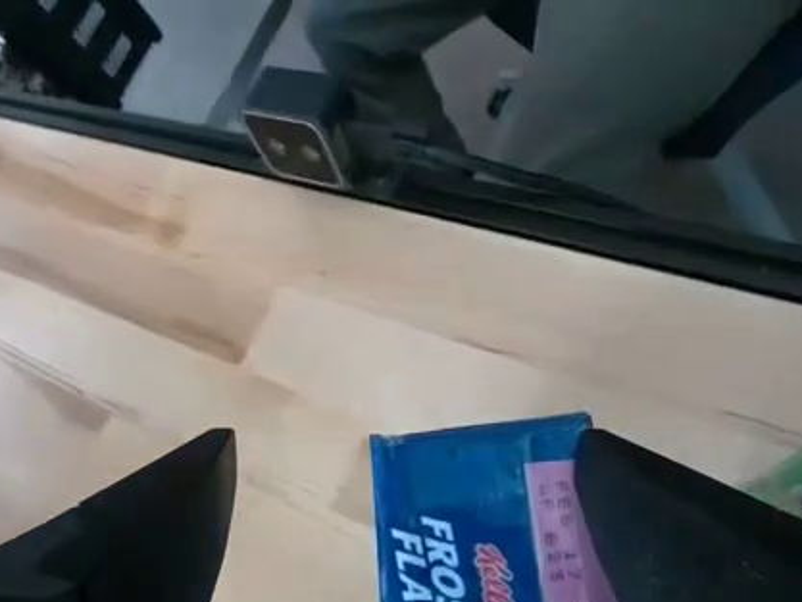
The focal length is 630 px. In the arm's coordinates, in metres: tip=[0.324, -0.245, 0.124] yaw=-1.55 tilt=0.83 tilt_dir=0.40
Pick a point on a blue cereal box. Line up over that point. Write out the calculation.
Blue cereal box: pixel (497, 558)
Where the gripper would land: (439, 476)
Error right in the picture: about 0.009 m
Error up in the picture: about -0.016 m
Picture right, in the arm's axes = (cos(yaw), sin(yaw)) = (cos(-1.55), sin(-1.55)) = (0.021, -1.000)
Picture up, in the arm's axes = (-sin(yaw), cos(yaw)) = (1.000, 0.021)
Move = error right * picture right + error up * picture up = 0.009 * (0.021, -1.000) + (-0.016) * (1.000, 0.021) = (-0.016, -0.009) m
Target = tip + move = (0.324, -0.245) + (-0.016, -0.009) = (0.308, -0.254) m
Distance to move = sqrt((-0.016)^2 + (-0.009)^2) = 0.018 m
Already lined up (within 0.02 m)? 0.018 < 0.02, so yes
